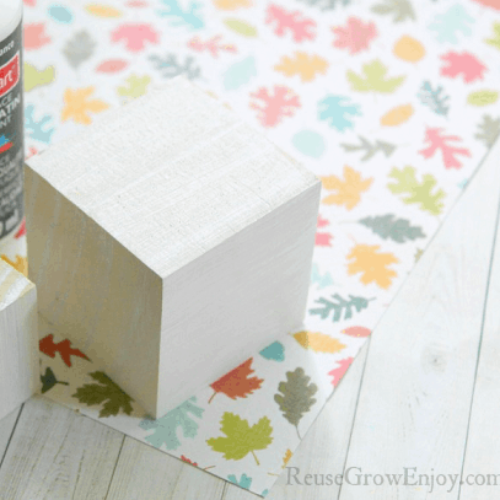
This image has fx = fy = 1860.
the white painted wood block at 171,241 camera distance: 44.6 cm.
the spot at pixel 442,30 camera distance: 58.3 cm.
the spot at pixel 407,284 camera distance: 50.4 cm.
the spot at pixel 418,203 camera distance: 52.6 cm.
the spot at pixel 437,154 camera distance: 54.0 cm.
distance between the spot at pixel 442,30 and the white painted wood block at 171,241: 17.7 cm.
